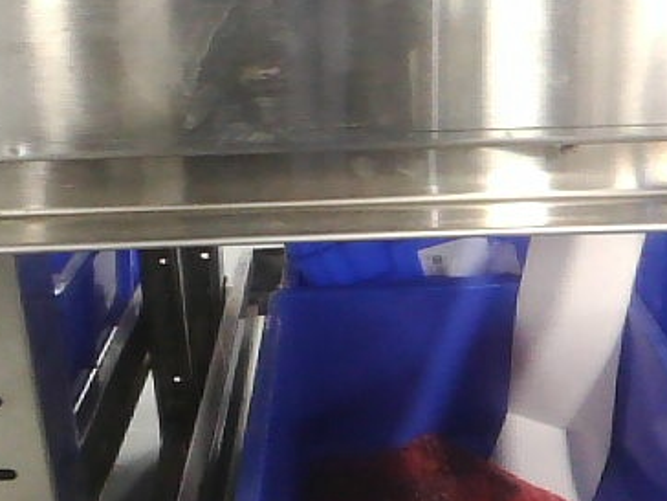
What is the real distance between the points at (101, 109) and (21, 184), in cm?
5.8
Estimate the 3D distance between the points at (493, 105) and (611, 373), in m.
0.65
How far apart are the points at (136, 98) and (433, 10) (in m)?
0.09
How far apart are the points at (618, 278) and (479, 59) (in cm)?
62.3
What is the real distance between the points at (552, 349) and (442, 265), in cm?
14.1
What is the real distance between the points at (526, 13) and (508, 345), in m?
0.68
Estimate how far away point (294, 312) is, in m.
0.89
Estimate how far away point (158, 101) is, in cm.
27.4
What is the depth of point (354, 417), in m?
0.92
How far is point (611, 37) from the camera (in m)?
0.27
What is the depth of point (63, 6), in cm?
26.6
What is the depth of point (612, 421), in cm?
86.6
